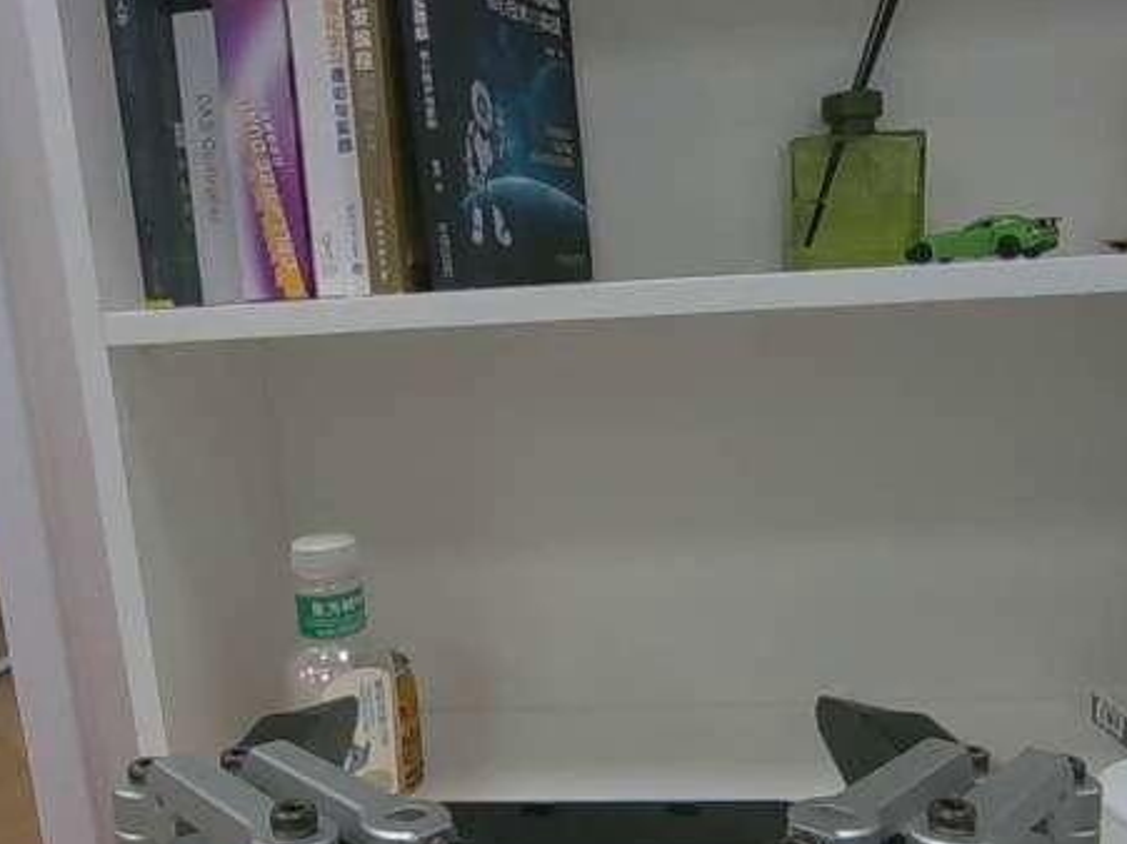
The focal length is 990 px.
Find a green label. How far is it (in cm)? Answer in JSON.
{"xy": [316, 608], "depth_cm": 51.2}
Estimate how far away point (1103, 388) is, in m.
0.691
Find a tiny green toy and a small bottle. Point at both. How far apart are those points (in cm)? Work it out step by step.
Tiny green toy: at (1003, 238), depth: about 51.0 cm
Small bottle: at (865, 225), depth: about 64.6 cm
Offset across the image: about 5.1 cm
Depth offset = 64.6 - 51.0 = 13.6 cm
Straight-line distance = sqrt(offset across the image^2 + depth offset^2) = sqrt(5.1^2 + 13.6^2) = 14.5 cm
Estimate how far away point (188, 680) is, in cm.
58.0
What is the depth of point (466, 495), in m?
0.742
